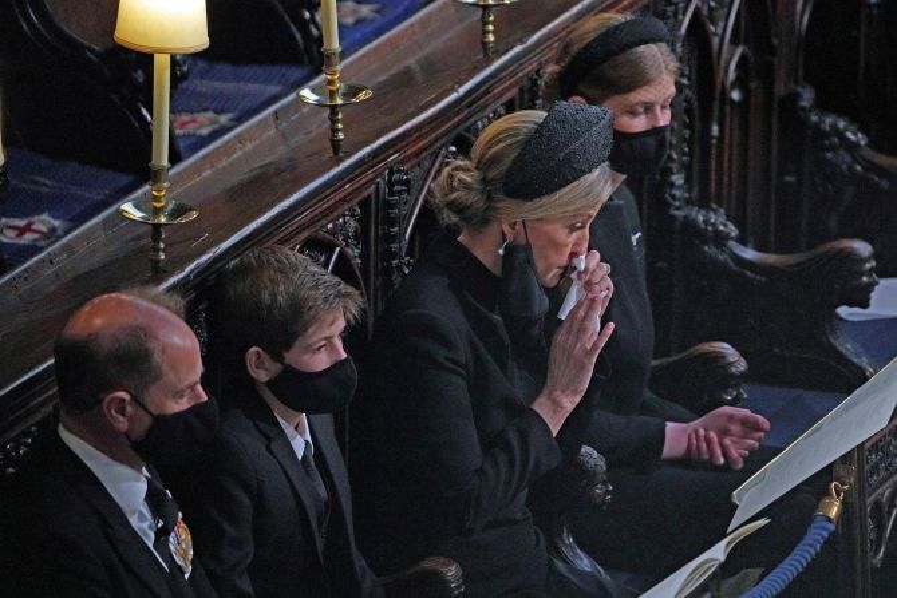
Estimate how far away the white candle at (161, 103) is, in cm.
903.1
